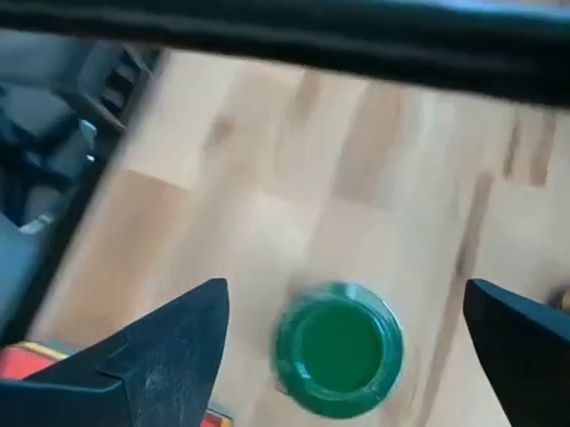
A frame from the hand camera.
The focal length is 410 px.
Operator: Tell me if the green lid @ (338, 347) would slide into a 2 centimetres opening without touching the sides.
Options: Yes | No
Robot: No
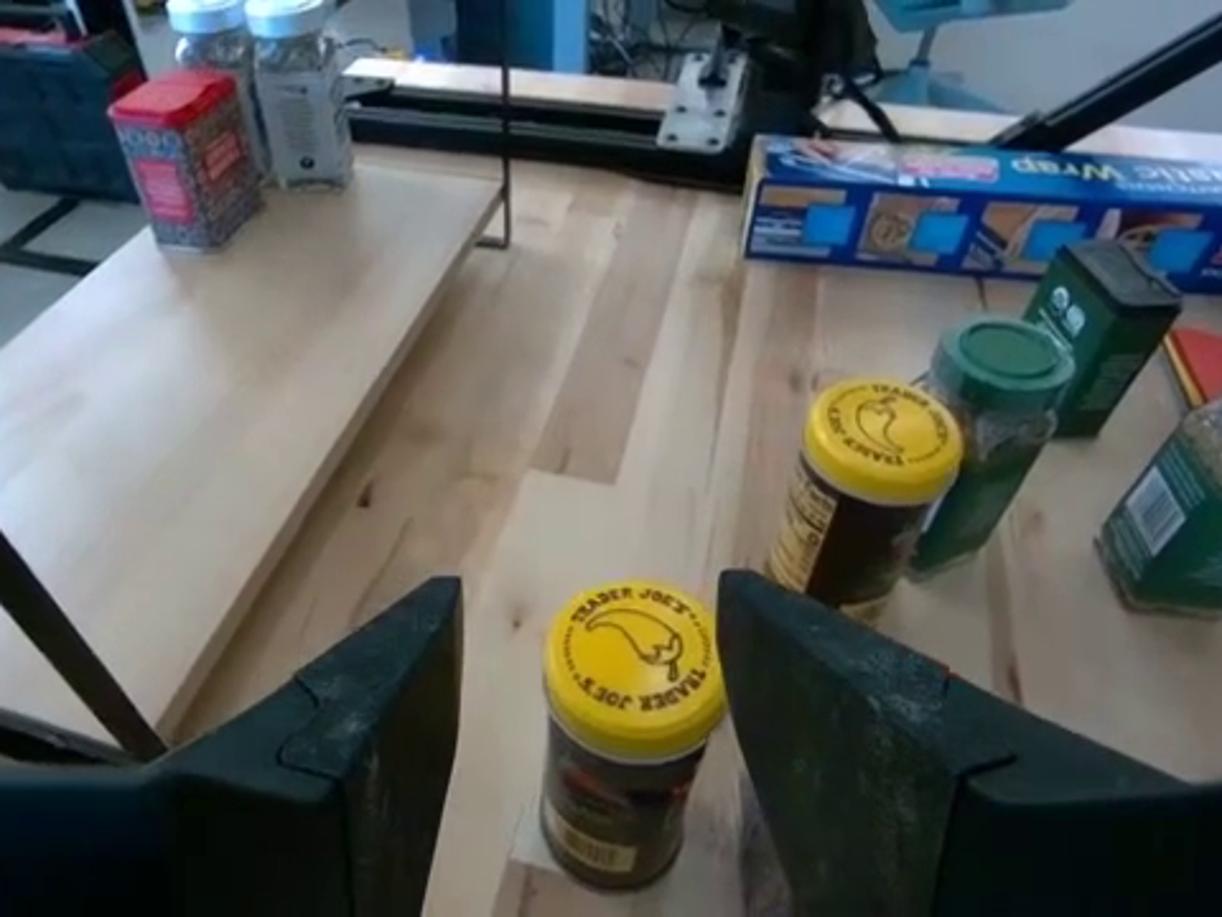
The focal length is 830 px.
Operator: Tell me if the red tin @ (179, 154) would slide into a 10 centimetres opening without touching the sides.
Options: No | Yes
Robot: Yes
